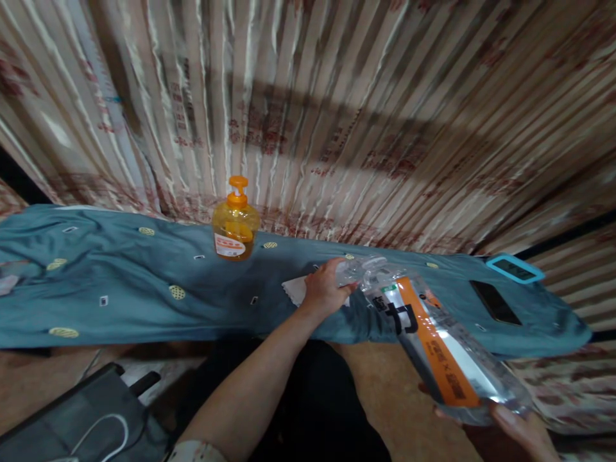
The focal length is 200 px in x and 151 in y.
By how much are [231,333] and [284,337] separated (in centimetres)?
16.9

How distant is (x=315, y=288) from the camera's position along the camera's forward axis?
1.080ft

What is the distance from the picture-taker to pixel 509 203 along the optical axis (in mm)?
1122

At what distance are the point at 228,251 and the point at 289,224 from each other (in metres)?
0.655

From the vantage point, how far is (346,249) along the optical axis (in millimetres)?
648

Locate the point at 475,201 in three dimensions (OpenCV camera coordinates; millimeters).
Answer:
(886, -206, 1153)

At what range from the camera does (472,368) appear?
0.677 ft

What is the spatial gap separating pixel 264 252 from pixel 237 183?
0.965 ft

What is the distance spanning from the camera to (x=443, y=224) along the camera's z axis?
4.044 feet

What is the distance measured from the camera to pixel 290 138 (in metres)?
0.819

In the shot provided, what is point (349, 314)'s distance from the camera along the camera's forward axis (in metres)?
0.459

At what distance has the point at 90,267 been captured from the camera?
396 mm

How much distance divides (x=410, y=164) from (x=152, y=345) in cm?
132.3

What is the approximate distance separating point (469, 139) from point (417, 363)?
106.7cm

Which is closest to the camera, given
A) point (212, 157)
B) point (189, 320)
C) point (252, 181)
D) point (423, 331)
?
point (423, 331)

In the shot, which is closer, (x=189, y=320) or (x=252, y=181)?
(x=189, y=320)

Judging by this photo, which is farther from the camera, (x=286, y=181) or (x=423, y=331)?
(x=286, y=181)

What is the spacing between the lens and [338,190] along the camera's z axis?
1.060 meters

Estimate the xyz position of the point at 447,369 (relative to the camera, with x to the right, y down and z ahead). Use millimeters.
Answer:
(141, 187, 212)

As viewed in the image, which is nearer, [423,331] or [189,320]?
[423,331]

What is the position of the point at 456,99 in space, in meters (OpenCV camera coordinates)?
(0.499, -0.587, 0.745)

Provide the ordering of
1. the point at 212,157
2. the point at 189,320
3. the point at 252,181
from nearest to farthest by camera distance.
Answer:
the point at 189,320 < the point at 212,157 < the point at 252,181

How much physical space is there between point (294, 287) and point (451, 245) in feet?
3.996
